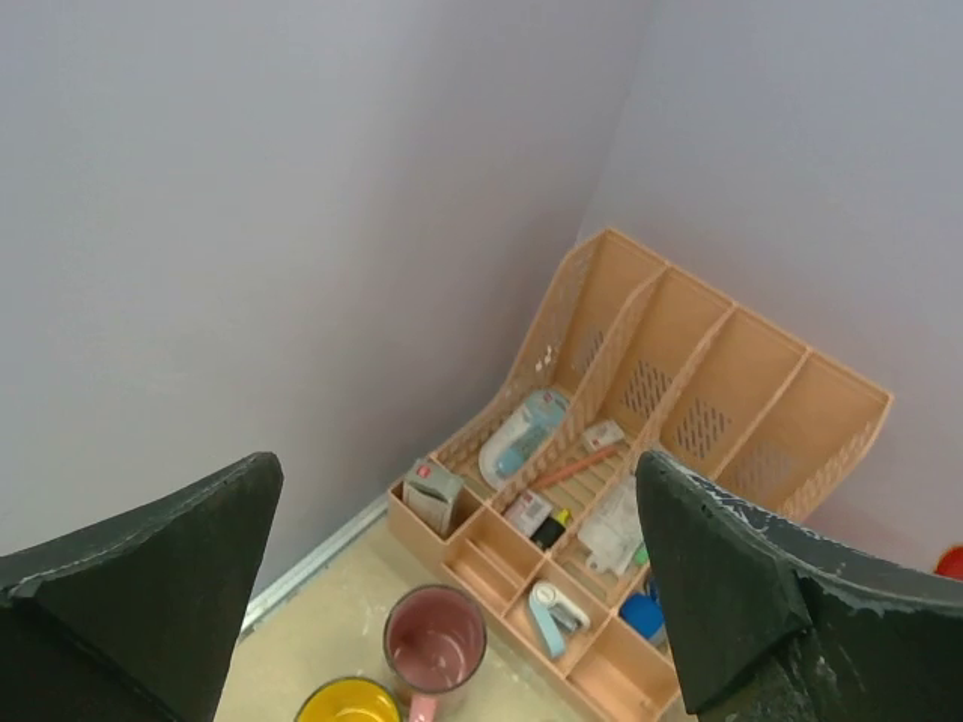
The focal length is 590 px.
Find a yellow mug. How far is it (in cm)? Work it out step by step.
Position in the image: (352, 698)
Endpoints: (309, 699), (393, 699)
Span in pixels = 393 - 309 = 84 px
Real span ≈ 6.9 cm
Depth = focal length * real span / span in pixels = 590 * 6.9 / 84 = 48.5 cm
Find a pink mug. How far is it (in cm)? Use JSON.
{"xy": [437, 635], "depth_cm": 58.5}
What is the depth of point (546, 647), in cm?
56.5
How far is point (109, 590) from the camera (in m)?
0.079
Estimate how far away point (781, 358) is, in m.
0.579
